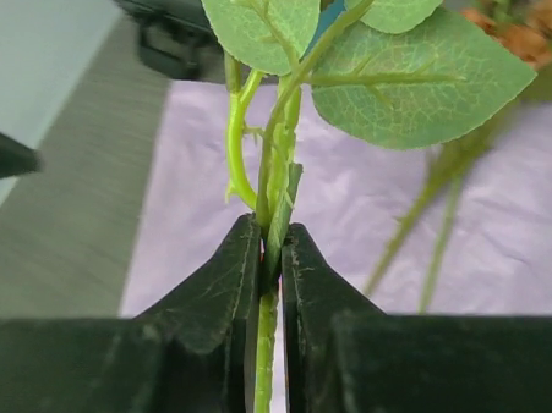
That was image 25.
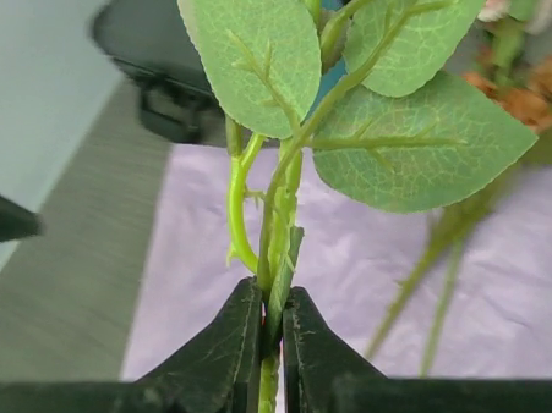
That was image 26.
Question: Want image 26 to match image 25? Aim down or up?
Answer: down

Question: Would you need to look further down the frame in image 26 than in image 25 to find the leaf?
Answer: yes

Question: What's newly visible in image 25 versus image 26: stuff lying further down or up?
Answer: down

